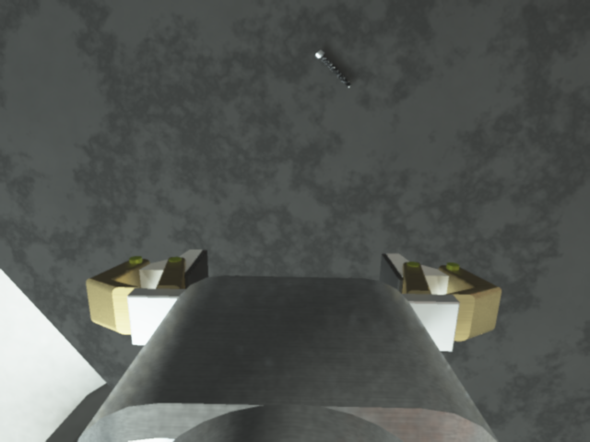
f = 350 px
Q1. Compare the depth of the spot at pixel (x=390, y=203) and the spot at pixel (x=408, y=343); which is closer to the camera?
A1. the spot at pixel (x=408, y=343)

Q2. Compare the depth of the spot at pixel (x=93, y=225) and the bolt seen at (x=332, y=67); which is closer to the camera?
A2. the bolt seen at (x=332, y=67)

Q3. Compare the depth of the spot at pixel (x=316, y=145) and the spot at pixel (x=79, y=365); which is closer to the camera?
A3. the spot at pixel (x=316, y=145)

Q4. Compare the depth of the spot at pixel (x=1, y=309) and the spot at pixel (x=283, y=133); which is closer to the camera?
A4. the spot at pixel (x=283, y=133)

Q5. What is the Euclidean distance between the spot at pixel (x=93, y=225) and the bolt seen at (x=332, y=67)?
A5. 0.231 metres

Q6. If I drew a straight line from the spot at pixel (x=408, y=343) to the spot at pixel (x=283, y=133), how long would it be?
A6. 0.208 metres

